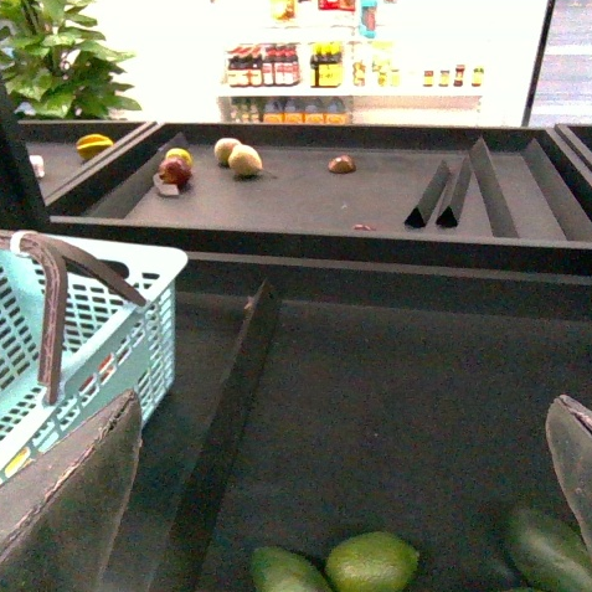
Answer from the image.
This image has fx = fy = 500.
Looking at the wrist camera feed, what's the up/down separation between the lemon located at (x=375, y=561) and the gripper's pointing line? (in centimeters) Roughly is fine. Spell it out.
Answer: Down thirty-five centimetres.
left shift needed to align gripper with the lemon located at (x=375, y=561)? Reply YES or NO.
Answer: NO.
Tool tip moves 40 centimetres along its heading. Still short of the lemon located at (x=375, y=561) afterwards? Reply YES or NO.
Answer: NO.
